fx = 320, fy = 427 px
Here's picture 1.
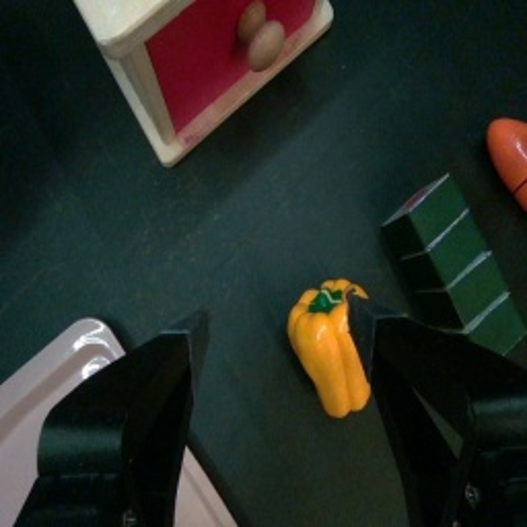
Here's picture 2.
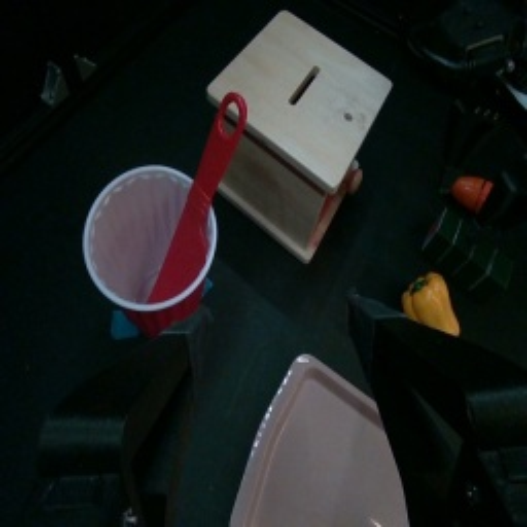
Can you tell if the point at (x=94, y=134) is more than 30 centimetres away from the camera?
yes
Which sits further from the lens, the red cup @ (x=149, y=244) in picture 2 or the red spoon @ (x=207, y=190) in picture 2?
Between the red spoon @ (x=207, y=190) in picture 2 and the red cup @ (x=149, y=244) in picture 2, the one lying at greater depth is the red cup.
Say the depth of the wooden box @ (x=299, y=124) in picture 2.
The photo places the wooden box @ (x=299, y=124) in picture 2 at a depth of 32 centimetres.
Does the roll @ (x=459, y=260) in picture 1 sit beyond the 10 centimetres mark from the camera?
yes
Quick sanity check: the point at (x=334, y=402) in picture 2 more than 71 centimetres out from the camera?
no
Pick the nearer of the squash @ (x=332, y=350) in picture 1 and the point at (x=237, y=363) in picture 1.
From the camera's viewpoint, the closer of the squash @ (x=332, y=350) in picture 1 and the point at (x=237, y=363) in picture 1 is the squash @ (x=332, y=350) in picture 1.
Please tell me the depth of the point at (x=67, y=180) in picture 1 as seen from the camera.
The distance between the lens and the point at (x=67, y=180) in picture 1 is 22 centimetres.
